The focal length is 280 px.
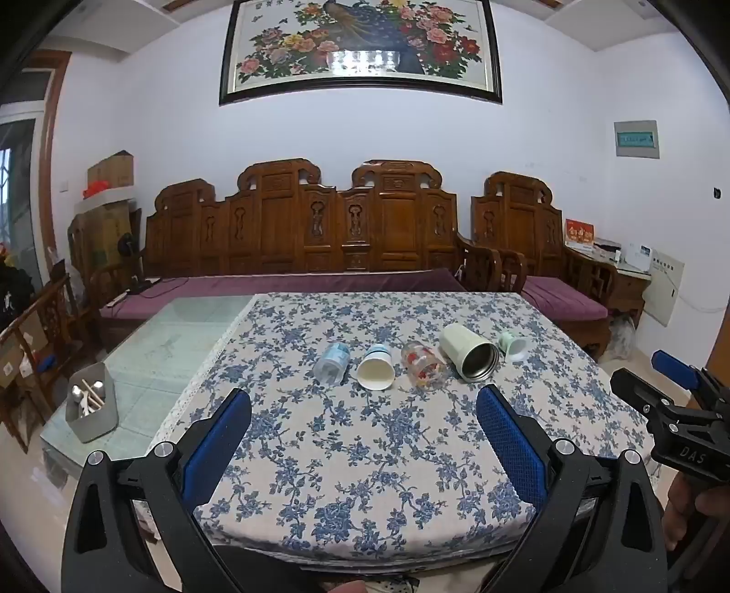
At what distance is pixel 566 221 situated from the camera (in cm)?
151.7

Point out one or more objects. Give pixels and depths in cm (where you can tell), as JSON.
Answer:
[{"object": "pale green steel-lined tumbler", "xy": [470, 352]}, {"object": "white paper cup", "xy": [375, 367], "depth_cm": 51.0}, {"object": "carved wooden sofa", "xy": [301, 237], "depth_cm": 156.6}, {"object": "flowered glass", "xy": [422, 365]}, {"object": "floral tablecloth", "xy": [365, 456], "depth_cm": 37.8}, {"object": "clear plastic cup", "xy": [333, 363]}]

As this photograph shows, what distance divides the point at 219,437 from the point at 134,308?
1551 mm

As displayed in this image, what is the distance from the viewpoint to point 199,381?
0.52m

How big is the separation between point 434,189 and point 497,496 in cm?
157.4

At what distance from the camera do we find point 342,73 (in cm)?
124.8

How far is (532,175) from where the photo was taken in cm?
146.1

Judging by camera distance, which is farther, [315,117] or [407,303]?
[315,117]

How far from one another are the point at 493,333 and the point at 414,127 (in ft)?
4.40

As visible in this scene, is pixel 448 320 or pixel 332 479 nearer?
pixel 332 479

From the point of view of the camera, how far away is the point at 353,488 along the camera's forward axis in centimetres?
32.7

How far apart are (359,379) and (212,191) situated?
164.6cm

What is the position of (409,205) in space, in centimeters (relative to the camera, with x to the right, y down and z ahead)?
(25.9, -60.4, 153.5)

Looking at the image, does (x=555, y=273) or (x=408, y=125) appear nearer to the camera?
(x=408, y=125)

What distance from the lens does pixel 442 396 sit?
501 millimetres

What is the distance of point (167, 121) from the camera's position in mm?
1288

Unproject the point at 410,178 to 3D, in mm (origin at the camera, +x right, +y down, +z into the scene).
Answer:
(272, -772, 1498)

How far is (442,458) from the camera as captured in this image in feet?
1.21
